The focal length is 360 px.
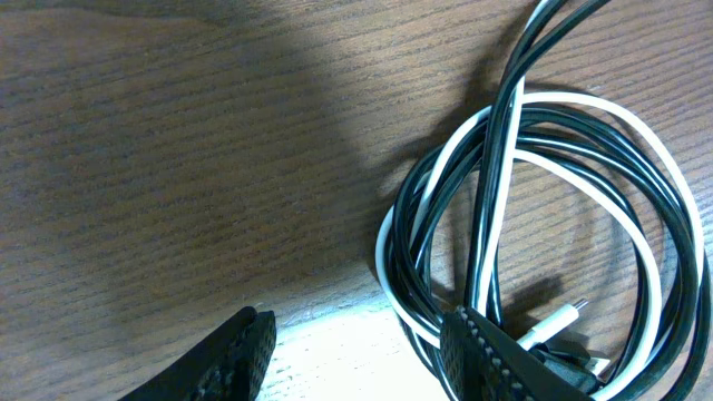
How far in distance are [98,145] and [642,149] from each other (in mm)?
195

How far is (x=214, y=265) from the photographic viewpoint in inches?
4.36

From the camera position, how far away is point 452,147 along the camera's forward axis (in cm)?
12.0

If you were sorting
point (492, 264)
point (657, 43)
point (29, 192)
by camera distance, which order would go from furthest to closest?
1. point (657, 43)
2. point (492, 264)
3. point (29, 192)

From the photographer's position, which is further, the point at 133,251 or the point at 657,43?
the point at 657,43

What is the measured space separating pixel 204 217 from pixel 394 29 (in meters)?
0.09

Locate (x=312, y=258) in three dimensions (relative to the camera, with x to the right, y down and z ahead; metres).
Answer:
(-0.015, 0.019, 0.118)

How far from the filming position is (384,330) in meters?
0.12

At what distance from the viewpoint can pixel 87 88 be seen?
10.0cm

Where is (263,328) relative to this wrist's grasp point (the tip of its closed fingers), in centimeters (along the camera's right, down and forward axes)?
(-2.7, 0.3, 1.0)

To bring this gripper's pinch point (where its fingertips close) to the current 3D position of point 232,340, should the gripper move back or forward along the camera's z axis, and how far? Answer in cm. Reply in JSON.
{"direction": "back", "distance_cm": 2.0}

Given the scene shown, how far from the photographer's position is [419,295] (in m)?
0.12

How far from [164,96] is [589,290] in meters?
0.17

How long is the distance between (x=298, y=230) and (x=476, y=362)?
64mm

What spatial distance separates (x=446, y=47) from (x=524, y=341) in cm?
10.6

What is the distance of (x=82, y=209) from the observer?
10.1 cm

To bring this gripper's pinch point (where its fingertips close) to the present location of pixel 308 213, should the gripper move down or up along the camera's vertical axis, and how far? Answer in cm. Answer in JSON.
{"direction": "up", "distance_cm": 3.0}

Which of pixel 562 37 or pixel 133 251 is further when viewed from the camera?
pixel 562 37

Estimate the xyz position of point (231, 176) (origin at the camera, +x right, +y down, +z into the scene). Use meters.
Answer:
(-0.039, -0.008, 0.110)

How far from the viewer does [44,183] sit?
9.9 centimetres

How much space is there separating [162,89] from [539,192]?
13.3cm

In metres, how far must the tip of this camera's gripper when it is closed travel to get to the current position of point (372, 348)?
0.03

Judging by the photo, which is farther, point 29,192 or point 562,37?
point 562,37

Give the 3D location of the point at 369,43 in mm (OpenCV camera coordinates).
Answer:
(3, -51, 118)

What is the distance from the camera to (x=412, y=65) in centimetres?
12.2

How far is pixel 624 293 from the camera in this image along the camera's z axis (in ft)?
0.49

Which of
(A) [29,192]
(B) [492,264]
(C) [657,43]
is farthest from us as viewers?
(C) [657,43]
